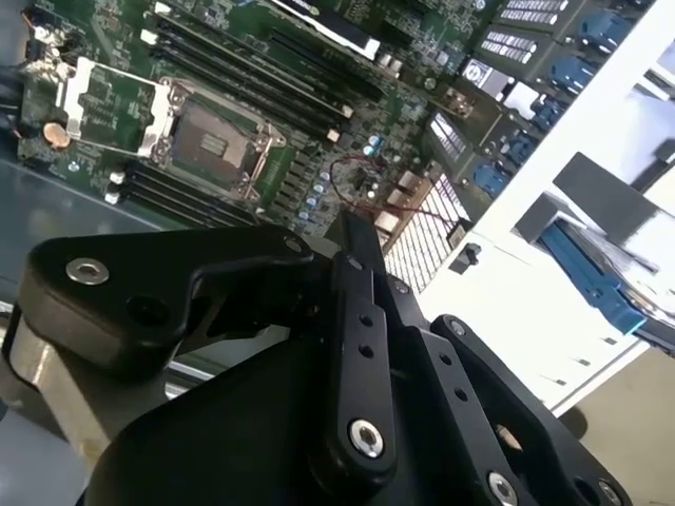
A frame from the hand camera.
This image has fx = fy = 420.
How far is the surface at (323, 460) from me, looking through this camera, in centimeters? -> 6.1 centimeters
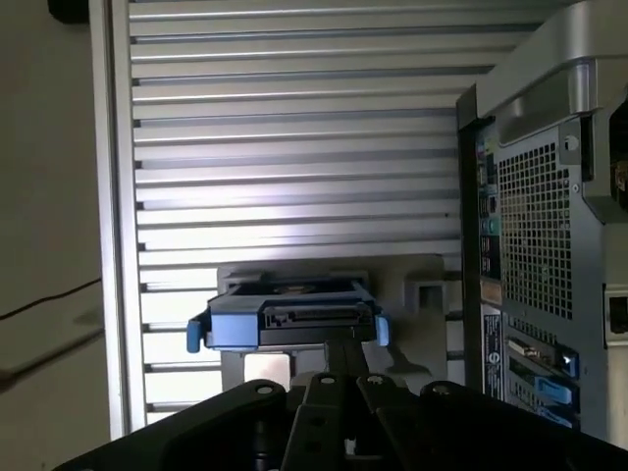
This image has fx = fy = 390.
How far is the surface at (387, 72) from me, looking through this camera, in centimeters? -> 37.2 centimeters
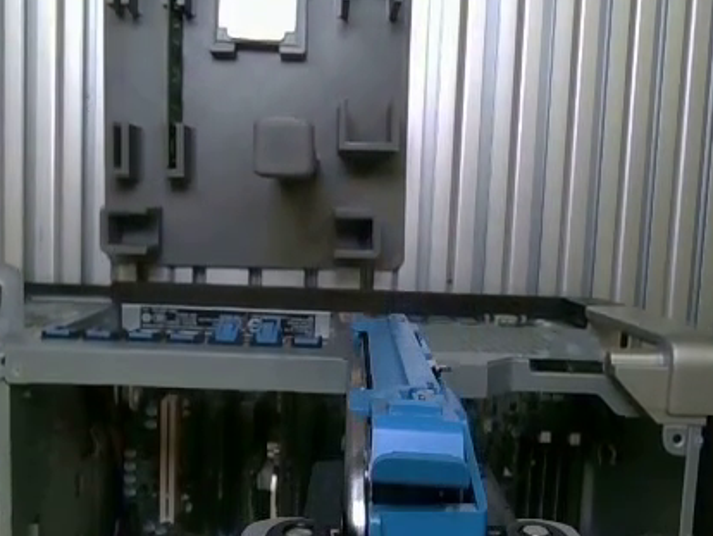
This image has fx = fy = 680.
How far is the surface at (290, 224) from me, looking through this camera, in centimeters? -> 47.4 centimeters
